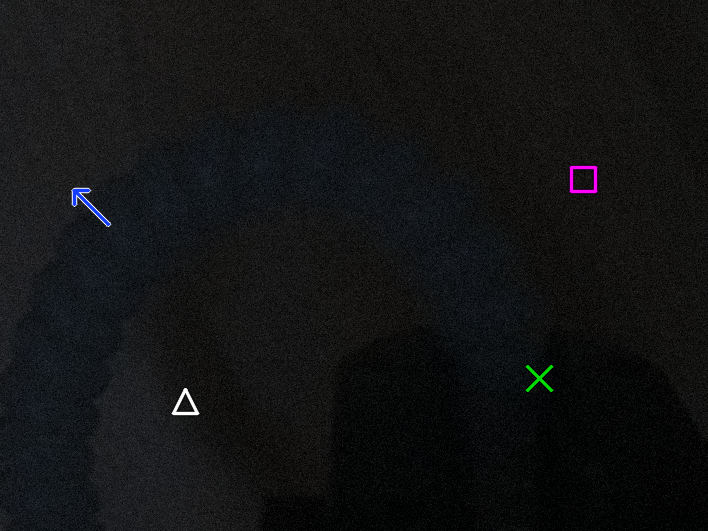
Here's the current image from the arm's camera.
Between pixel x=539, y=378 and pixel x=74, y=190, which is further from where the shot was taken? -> Pixel x=74, y=190
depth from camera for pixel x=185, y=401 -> ~0.142 meters
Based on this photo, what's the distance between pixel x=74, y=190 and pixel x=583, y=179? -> ~0.058 meters
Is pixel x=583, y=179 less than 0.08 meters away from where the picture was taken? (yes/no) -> No
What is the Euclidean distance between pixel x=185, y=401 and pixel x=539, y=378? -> ~0.055 meters
